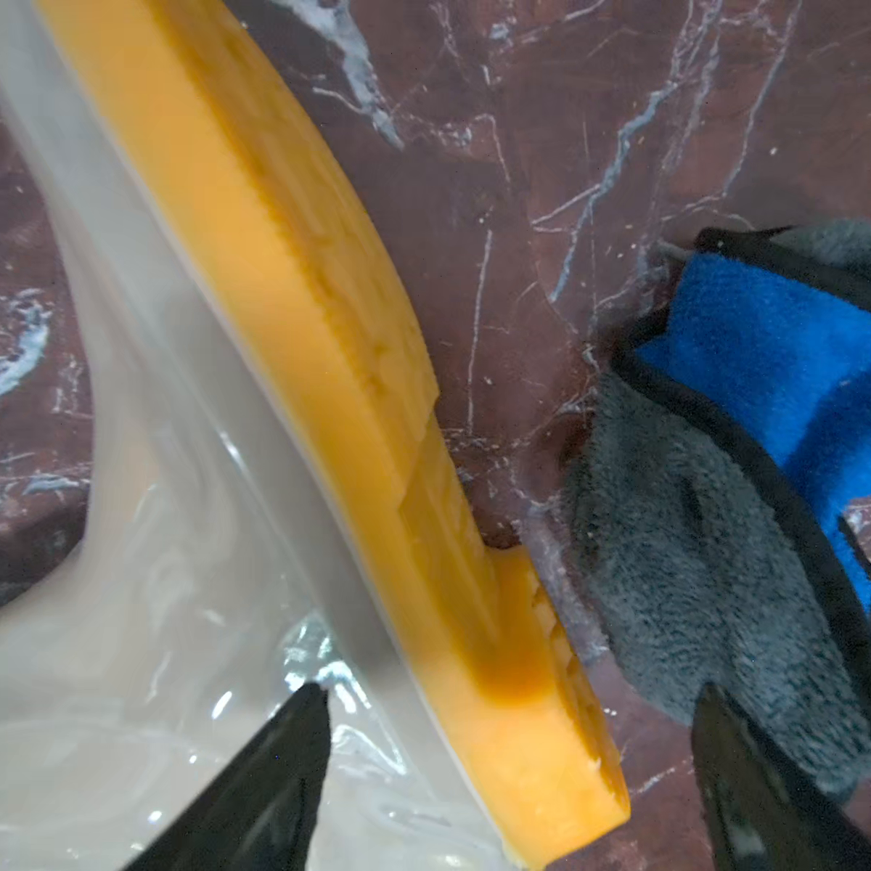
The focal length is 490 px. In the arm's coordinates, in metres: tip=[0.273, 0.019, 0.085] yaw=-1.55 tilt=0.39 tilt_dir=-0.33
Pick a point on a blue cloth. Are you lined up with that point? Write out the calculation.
Blue cloth: at (850, 397)
Spot straight below the gripper: (495, 630)
Gap right in the image ≈ 0.093 m
Gap up in the image ≈ 0.055 m
Image right, in the arm's axes = (cos(yaw), sin(yaw)) = (cos(-1.55), sin(-1.55)) = (0.021, -1.000)
Image up, in the arm's axes = (-sin(yaw), cos(yaw)) = (1.000, 0.021)
Move = gap right * image right + gap up * image up = 0.093 * (0.021, -1.000) + 0.055 * (1.000, 0.021) = (0.057, -0.092) m
Goal = tip + move = (0.273, 0.019) + (0.057, -0.092) = (0.330, -0.073) m
Length of the move = sqrt(0.057^2 + (-0.092)^2) = 0.108 m
Lined up (within 0.02 m)? 0.108 >= 0.02, so no
